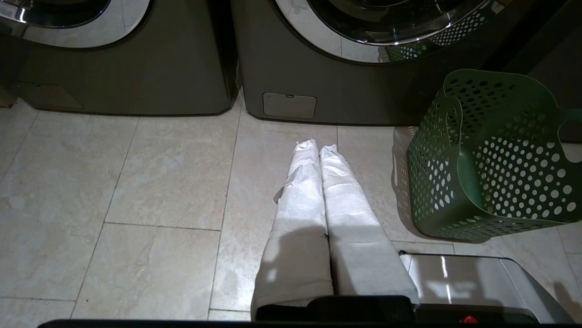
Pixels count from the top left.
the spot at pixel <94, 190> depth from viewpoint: 91 centimeters
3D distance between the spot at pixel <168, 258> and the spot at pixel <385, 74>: 77 centimeters
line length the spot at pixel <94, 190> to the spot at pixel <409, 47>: 97 centimeters
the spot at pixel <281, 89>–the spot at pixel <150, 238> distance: 57 centimeters
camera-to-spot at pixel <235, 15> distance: 67 centimeters
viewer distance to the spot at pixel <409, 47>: 69 centimeters
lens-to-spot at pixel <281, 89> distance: 85 centimeters
